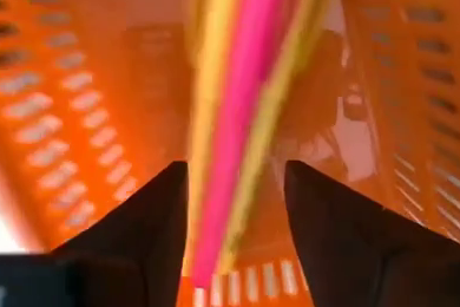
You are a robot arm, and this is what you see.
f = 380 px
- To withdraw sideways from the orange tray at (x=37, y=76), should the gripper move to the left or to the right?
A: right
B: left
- A
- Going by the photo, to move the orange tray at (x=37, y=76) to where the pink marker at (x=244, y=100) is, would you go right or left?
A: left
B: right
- B
